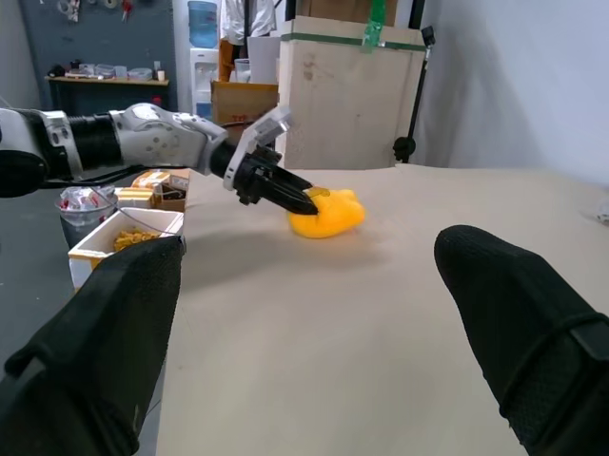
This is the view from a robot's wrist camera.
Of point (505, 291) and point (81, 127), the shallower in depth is point (505, 291).
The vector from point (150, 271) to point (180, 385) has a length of 20.5 cm.
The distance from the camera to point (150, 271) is 7.7 cm.
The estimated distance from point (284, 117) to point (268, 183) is 7.3 cm.
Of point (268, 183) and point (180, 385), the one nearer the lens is point (180, 385).
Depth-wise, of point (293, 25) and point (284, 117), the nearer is point (284, 117).
